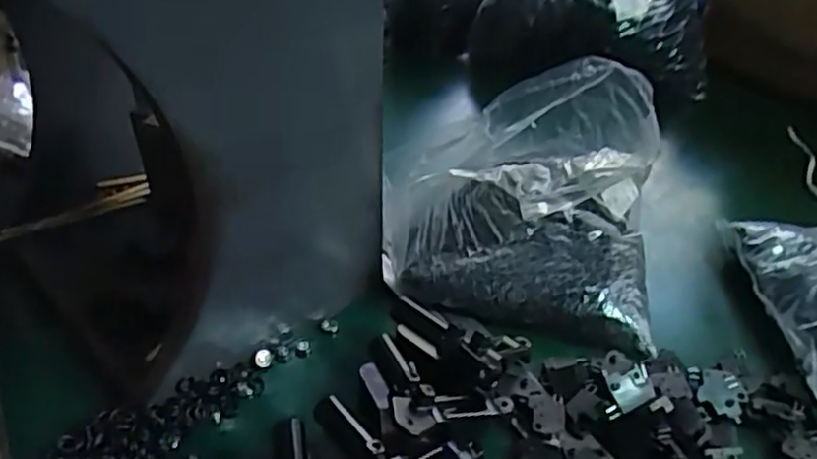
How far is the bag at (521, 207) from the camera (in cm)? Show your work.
Endpoints: (589, 57), (589, 342)
Real span ~ 20.5 cm
Apparent span = 342 - 57 = 285 px
Focal length ~ 700 px
Distance = focal length * real span / apparent span = 700 * 20.5 / 285 = 50.4 cm
